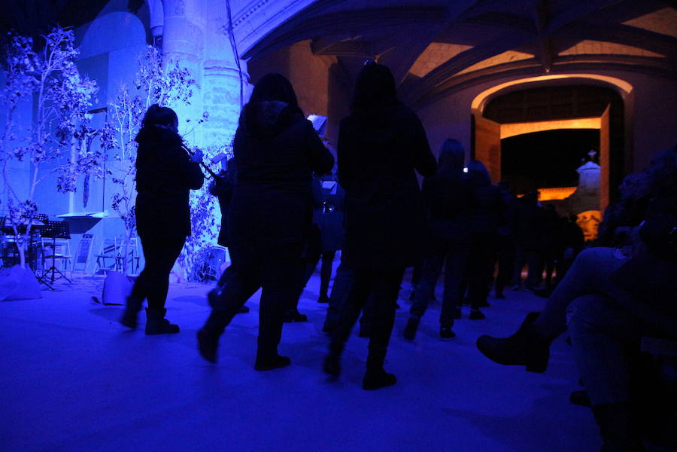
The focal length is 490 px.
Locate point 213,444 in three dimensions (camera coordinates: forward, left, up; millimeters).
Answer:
(1571, 404, -702)

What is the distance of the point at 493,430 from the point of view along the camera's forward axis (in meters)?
1.74

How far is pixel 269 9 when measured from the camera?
27.0 feet

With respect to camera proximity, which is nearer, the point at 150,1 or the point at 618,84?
the point at 150,1

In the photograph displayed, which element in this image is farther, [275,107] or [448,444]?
[275,107]

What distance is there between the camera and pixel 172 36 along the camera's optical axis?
7.74 m

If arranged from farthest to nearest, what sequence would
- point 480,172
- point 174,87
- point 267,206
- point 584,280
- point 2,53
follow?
point 2,53
point 174,87
point 480,172
point 267,206
point 584,280

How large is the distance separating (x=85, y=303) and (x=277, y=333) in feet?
11.4

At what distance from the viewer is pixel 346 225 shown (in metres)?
2.37

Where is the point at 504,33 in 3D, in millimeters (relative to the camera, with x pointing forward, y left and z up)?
(13414, -4562, 5286)

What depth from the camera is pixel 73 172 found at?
7203mm

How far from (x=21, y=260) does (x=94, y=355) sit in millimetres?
4607

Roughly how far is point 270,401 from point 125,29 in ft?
32.4

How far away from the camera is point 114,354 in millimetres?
2768

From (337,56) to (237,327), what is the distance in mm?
11604

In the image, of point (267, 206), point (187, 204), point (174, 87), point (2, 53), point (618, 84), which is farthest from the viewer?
point (618, 84)

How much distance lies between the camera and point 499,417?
187 cm

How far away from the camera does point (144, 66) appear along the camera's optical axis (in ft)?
24.1

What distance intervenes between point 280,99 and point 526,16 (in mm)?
12343

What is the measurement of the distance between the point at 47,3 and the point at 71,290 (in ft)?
25.0

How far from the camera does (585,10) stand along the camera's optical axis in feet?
38.3

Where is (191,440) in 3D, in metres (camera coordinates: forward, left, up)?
(1.60, 0.48, -0.70)
